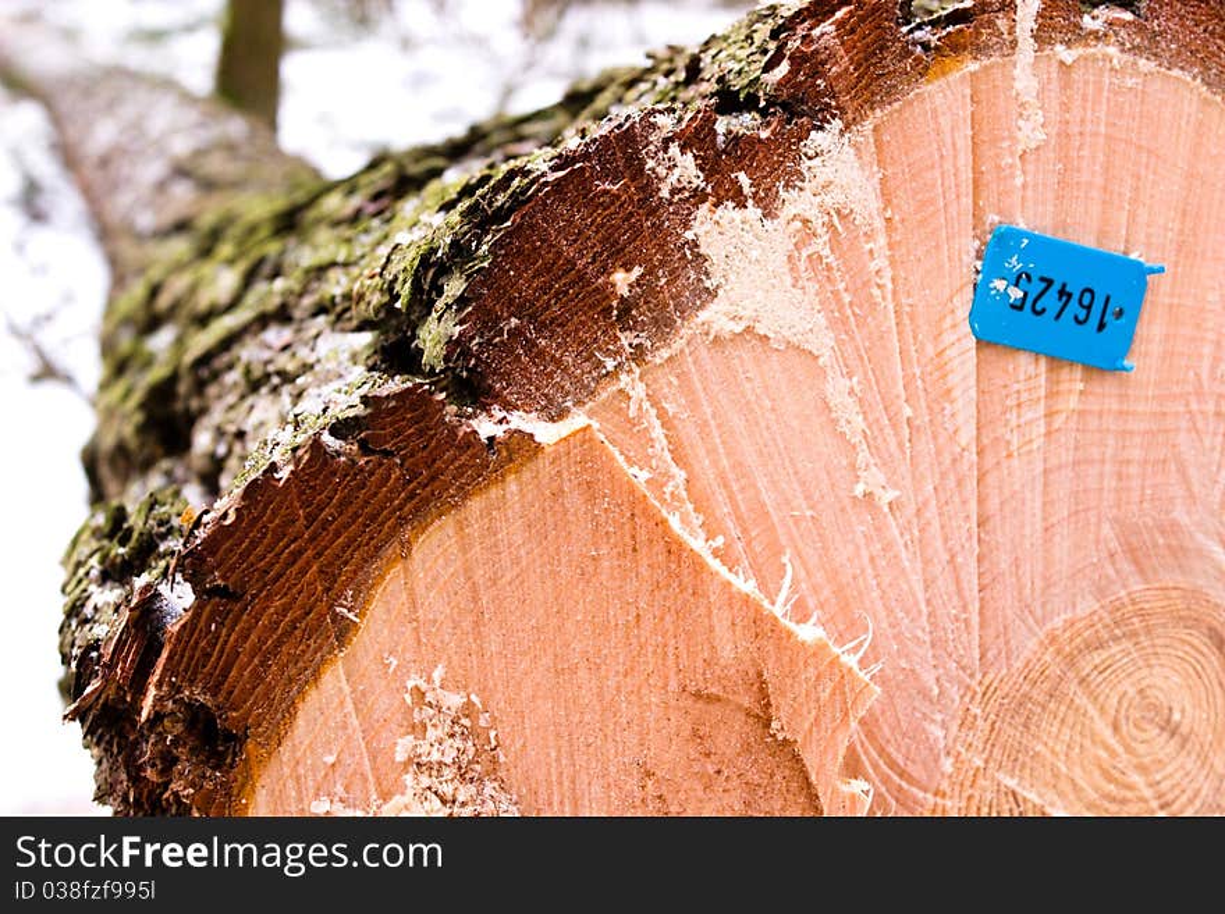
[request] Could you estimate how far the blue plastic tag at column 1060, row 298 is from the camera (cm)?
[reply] Looks like 33.9 cm.
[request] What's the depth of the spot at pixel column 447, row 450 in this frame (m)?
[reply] Approximately 0.316 m.
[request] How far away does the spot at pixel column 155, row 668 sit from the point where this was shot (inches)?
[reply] Estimated at 12.5 in.
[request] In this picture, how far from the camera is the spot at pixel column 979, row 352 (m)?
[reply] I'd say 0.338 m.
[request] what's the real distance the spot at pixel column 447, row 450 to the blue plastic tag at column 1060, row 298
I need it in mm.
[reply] roughly 123 mm
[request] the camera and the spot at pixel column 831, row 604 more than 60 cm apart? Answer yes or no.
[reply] No
